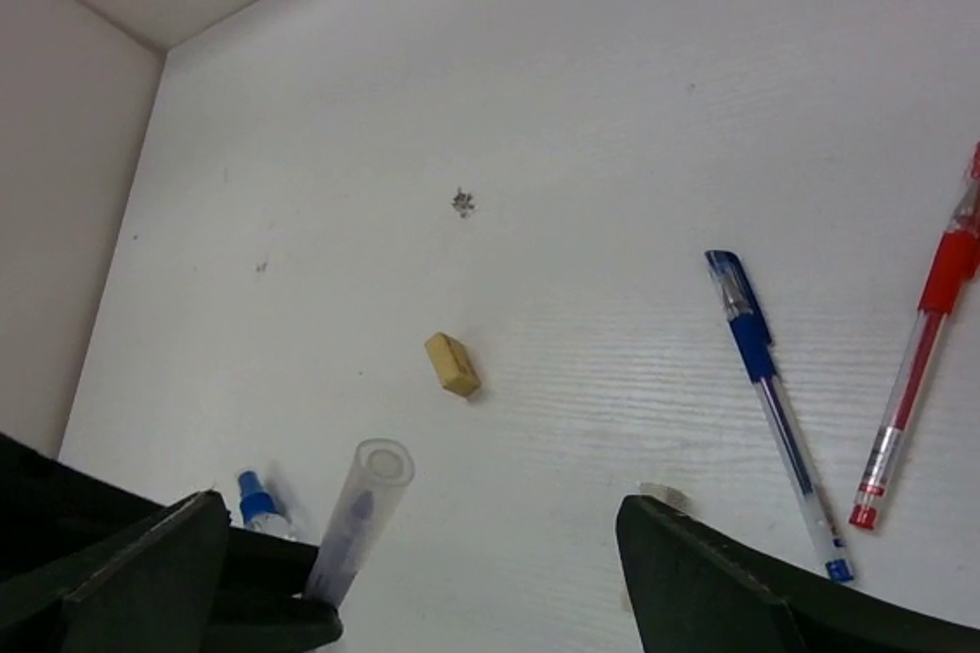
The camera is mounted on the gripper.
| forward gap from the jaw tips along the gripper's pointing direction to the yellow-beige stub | 0.180m |
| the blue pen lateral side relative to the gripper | right |
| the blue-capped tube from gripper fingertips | 0.317m |
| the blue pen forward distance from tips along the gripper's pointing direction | 0.101m |
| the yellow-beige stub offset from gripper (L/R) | 0.017m to the right |
